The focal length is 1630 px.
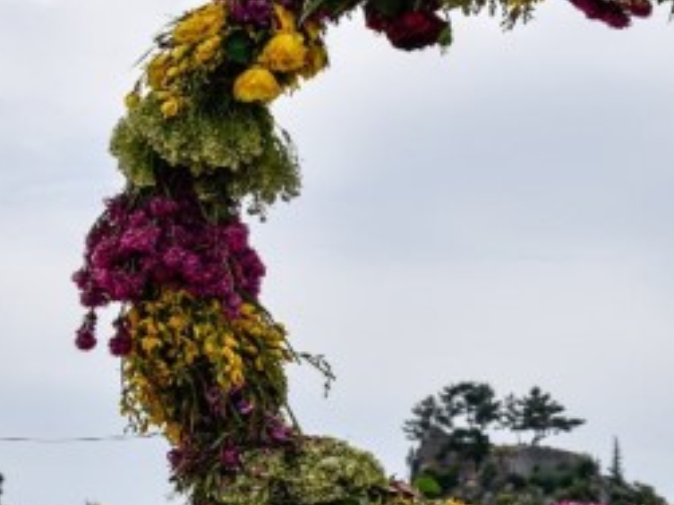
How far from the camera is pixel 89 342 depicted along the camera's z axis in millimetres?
4509

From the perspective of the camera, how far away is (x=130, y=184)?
14.9 feet

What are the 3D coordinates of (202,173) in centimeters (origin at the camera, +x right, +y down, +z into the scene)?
(-37, -22, 456)

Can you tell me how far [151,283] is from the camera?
175 inches

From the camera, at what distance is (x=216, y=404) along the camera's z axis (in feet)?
14.4

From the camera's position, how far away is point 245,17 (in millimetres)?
4655

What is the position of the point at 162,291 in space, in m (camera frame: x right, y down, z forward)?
(-0.47, 0.11, 4.42)

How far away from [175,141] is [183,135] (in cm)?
4

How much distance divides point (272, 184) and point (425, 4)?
0.69m

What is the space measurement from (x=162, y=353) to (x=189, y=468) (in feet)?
1.05

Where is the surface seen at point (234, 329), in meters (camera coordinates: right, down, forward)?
(-0.28, 0.21, 4.45)

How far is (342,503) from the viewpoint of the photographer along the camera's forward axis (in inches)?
165

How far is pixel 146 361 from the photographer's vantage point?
4.40 meters

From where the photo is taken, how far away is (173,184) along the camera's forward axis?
456cm

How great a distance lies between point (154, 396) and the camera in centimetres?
442

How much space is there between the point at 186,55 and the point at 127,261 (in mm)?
628
